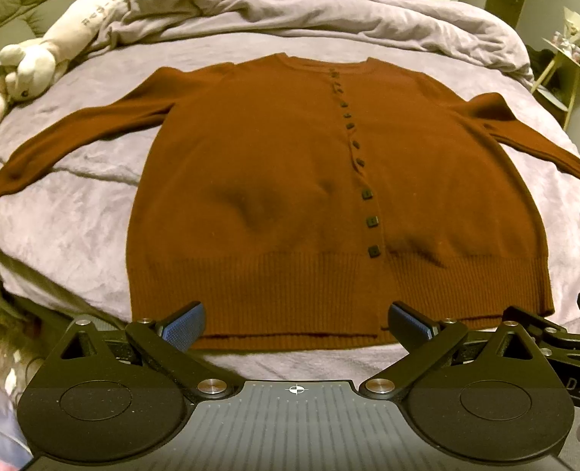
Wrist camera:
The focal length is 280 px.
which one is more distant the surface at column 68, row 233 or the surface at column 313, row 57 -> the surface at column 313, row 57
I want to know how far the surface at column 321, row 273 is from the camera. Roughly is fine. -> about 228 millimeters
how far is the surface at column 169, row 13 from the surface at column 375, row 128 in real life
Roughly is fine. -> about 725 millimeters
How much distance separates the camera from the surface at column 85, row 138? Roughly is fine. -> about 321 millimeters
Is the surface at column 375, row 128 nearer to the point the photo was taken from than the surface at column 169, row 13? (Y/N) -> Y
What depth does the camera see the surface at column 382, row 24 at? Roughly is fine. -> about 574 millimeters
